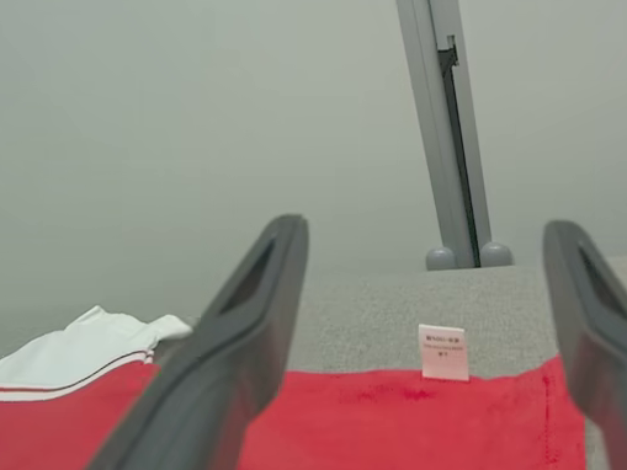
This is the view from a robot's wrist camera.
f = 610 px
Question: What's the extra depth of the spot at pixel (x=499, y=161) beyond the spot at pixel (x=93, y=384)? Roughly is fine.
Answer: Roughly 27 centimetres farther from the camera.

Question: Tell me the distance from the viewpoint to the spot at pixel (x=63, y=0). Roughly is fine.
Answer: Somewhere near 79 centimetres.

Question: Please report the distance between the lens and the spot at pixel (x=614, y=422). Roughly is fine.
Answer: 7 centimetres or so.

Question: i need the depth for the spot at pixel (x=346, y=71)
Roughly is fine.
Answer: Around 71 centimetres.

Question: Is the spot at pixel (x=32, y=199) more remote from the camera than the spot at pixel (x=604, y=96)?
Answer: Yep

